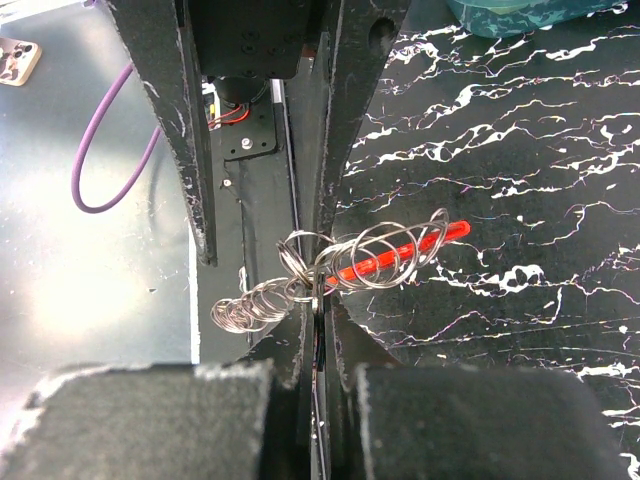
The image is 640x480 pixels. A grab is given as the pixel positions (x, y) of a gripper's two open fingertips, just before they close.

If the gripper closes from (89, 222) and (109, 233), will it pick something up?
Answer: No

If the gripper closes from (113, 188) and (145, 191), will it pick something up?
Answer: Yes

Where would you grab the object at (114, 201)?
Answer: [[120, 184], [139, 195]]

